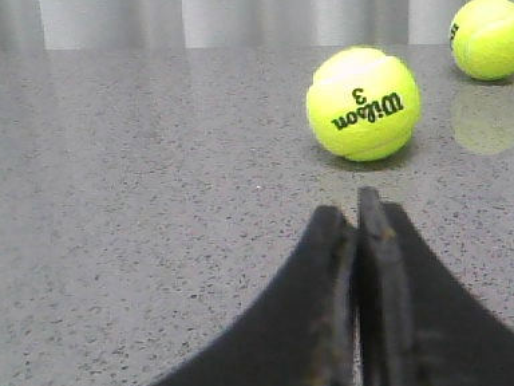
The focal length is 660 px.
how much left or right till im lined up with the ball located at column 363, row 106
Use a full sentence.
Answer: Lining my fingers up with the ball located at column 363, row 106 takes a sideways move of 0.9 cm to the right.
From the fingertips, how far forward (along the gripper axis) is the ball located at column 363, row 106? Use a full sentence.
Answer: Along the tool axis, the ball located at column 363, row 106 sits beyond the tool tip by 23.6 cm.
